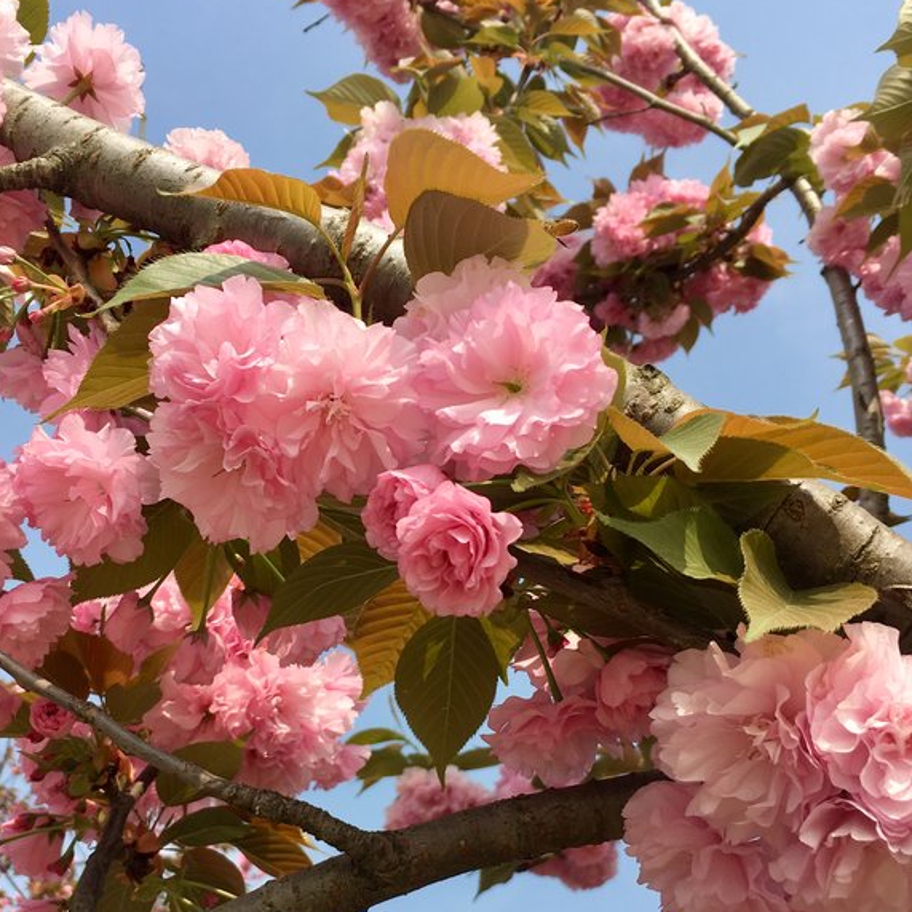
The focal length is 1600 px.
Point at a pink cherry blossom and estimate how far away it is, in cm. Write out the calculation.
Location: (503, 374)
Opposite edges: (422, 280), (569, 449)
Span in pixels = sqrt((569 - 422)^2 + (449 - 280)^2) = 224 px
True span ≈ 5.0 cm
Depth = focal length * true span / span in pixels = 1600 * 5.0 / 224 = 35.7 cm
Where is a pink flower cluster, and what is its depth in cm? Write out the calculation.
Location: (371, 411)
Opposite edges: (7, 358), (610, 396)
Span in pixels = sqrt((610 - 7)^2 + (396 - 358)^2) = 604 px
True span ≈ 13.7 cm
Depth = focal length * true span / span in pixels = 1600 * 13.7 / 604 = 36.3 cm
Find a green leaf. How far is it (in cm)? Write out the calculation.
Location: (202, 277)
Opposite edges: (101, 305), (315, 283)
Span in pixels = sqrt((315 - 101)^2 + (305 - 283)^2) = 215 px
True span ≈ 5.3 cm
Depth = focal length * true span / span in pixels = 1600 * 5.3 / 215 = 39.4 cm
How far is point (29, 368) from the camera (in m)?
0.53
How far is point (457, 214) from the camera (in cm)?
38.2
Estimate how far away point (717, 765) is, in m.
0.37
